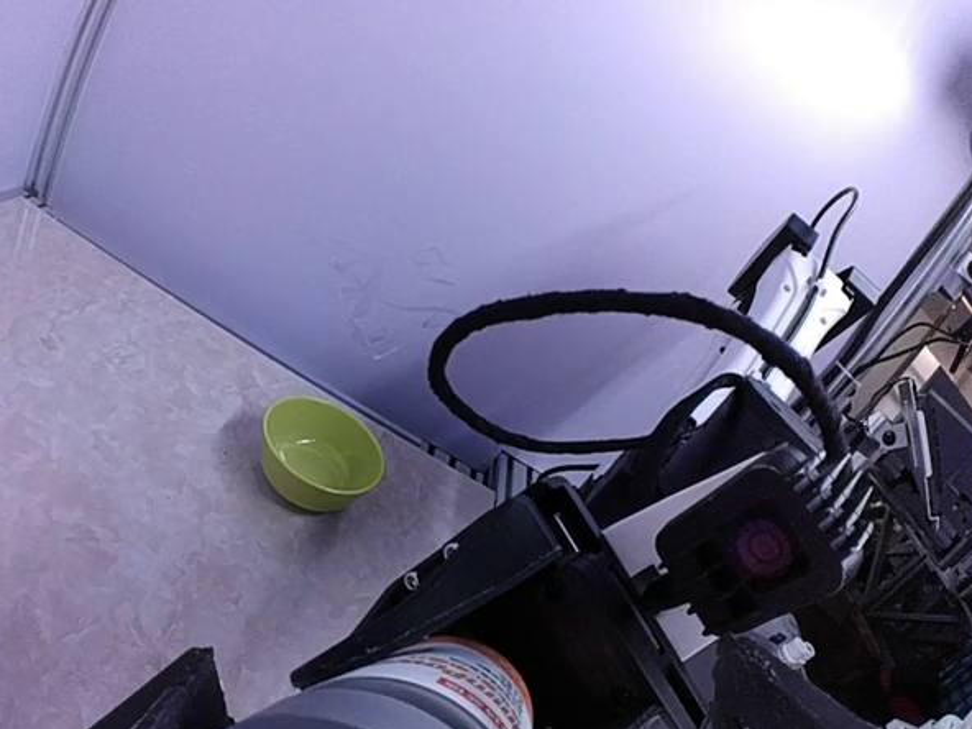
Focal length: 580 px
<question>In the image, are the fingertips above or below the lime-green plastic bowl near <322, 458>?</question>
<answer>The fingertips appear below the lime-green plastic bowl near <322, 458> in the image.</answer>
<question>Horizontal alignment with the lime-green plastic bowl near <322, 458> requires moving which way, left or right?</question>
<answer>Left, no doubt.</answer>
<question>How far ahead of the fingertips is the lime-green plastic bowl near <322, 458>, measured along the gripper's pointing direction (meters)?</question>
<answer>0.380 meters in the pointing direction.</answer>
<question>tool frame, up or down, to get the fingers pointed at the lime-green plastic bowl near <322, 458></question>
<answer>Move the gripper down.</answer>
